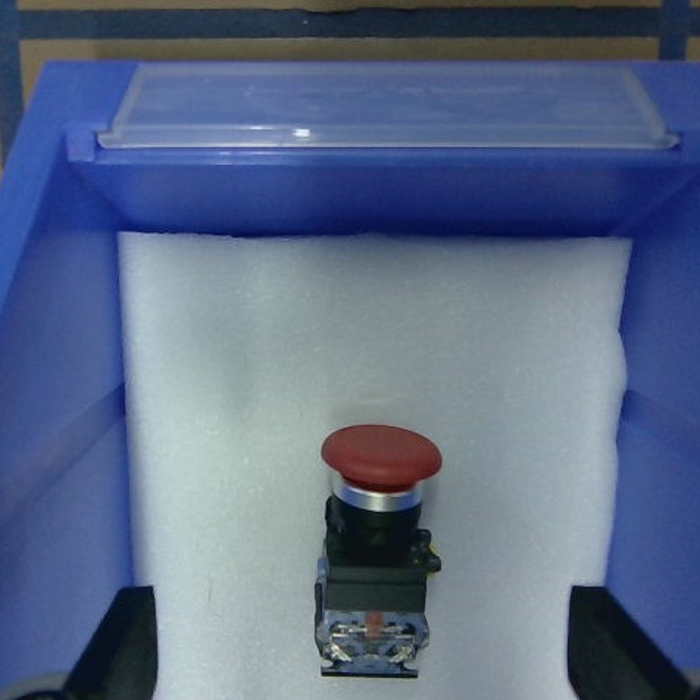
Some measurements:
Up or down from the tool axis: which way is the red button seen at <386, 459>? Up.
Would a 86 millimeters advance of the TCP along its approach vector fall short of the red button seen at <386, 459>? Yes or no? No.
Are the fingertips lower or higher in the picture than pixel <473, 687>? Higher.
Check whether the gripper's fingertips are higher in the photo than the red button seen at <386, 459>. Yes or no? No.
